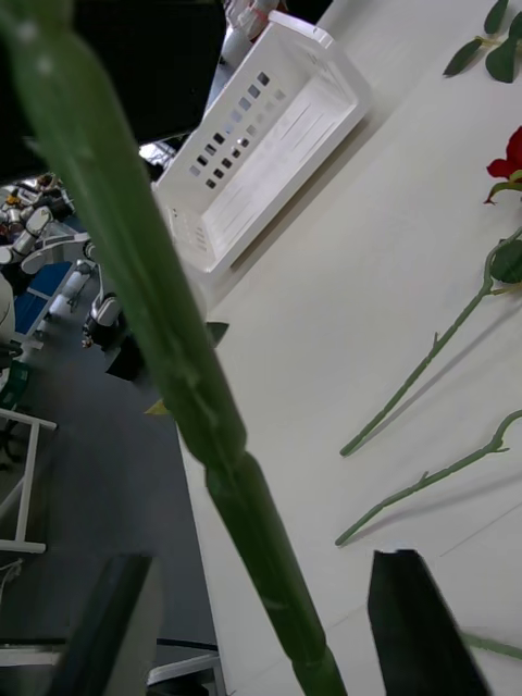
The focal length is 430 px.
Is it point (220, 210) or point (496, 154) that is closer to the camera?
point (496, 154)

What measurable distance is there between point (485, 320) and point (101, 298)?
2496 mm

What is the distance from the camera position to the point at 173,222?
0.775 meters

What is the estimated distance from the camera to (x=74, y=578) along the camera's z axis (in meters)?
2.193

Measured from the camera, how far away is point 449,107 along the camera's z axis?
1.598 feet

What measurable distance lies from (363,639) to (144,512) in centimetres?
180.0

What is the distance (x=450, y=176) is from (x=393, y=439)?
0.933ft

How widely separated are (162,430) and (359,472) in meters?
1.819

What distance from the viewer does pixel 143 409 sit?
234.3 centimetres

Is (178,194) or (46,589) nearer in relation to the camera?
(178,194)

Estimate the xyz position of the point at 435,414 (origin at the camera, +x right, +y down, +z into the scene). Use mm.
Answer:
(153, 56, 362)

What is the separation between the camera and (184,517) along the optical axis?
1726 mm

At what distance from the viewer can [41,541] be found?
8.752ft

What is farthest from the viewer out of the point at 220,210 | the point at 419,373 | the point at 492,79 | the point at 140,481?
the point at 140,481

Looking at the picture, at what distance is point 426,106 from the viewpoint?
0.516 meters

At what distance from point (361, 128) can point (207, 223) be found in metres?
0.350

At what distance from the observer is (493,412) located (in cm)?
32.9

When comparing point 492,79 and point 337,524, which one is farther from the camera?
point 492,79

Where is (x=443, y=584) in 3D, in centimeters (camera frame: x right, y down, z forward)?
(13.7, 17.2, 30.9)

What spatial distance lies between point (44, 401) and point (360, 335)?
154.91 inches

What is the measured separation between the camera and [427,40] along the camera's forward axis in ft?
1.839

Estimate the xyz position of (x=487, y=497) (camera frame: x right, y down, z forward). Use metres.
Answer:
(0.170, 0.108, 0.309)

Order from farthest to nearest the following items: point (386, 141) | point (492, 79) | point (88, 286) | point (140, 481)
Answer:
point (88, 286)
point (140, 481)
point (386, 141)
point (492, 79)
